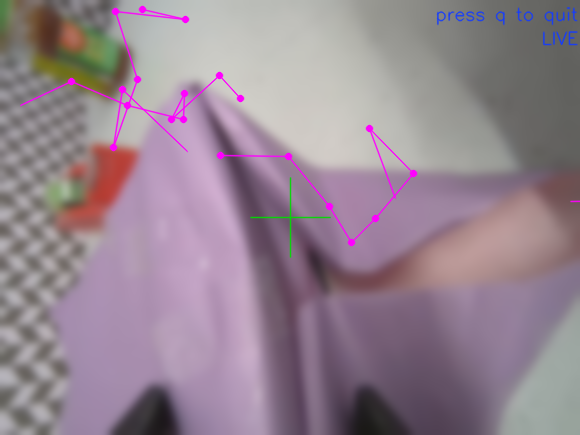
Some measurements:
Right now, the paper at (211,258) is 4.3 centimetres from the gripper tips.
